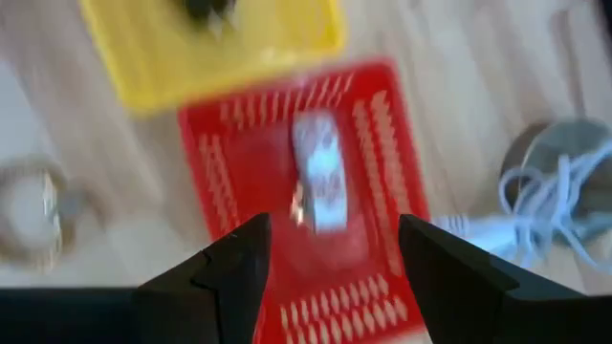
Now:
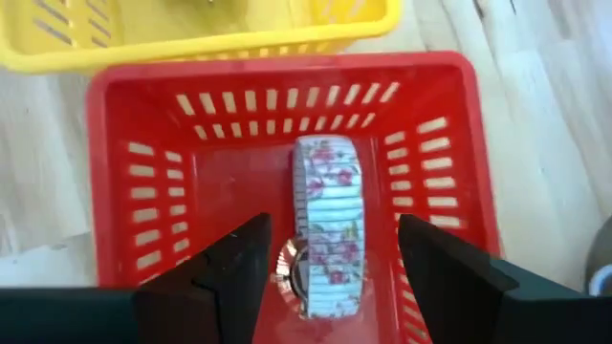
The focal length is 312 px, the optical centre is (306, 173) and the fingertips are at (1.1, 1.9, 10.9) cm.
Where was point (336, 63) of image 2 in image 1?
[309, 77]
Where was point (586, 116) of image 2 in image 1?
[497, 72]
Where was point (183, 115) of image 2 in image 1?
[226, 119]
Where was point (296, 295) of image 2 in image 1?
[308, 221]
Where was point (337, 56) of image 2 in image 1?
[309, 73]
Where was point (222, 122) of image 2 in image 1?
[248, 118]
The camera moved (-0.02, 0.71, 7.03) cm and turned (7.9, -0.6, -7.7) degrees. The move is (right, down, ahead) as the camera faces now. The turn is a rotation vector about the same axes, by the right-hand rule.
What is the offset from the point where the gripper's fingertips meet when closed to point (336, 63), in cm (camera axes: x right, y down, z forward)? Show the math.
In image 1: (309, 77)
Lens distortion: small
Corrected for the turn = (309, 77) rotated by (-7.9, 0.6, 7.7) degrees = (322, 124)
Disparity in y = 124 - 63 = 61 px
Pixels from centre = 124 - 173 = -49 px
Depth = (focal length * move down - pixels from centre * move ahead) / disparity = (312 * 0.71 - (-49) * 7.03) / 61 = (221.52 - (-344.47)) / 61 = 565.99 / 61 = 9.3 cm
Right of the camera = (x - centre x) * depth / focal length = (336 - 306) * 9.3 / 312 = 0.9 cm
Down from the camera = (y - centre y) * depth / focal length = (63 - 173) * 9.3 / 312 = -3.3 cm
Offset = (right, down, depth) - fingertips = (0.9, -3.3, 9.3) - (1.1, 1.9, 10.9) = (-0.2, -5.2, -1.6) cm
Between the fingers? no
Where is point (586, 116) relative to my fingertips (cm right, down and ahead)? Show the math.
In image 1: (497, 72)
Lens distortion: small
Corrected for the turn = (497, 72) rotated by (-7.9, 0.6, 7.7) degrees = (505, 143)
Disparity in x = 505 - 586 = -81 px
Pixels from centre = 505 - 306 = 199 px
Depth = (focal length * move right - pixels from centre * move ahead) / disparity = (312 * (-0.02) - 199 * 7.03) / (-81) = (-6.24 - 1398.97) / (-81) = -1405.21 / (-81) = 17.3 cm
Right of the camera ~ 15.7 cm
Down from the camera ~ -3.2 cm
Offset = (right, down, depth) - fingertips = (15.7, -3.2, 17.3) - (1.1, 1.9, 10.9) = (14.6, -5.1, 6.4) cm
Between the fingers? no
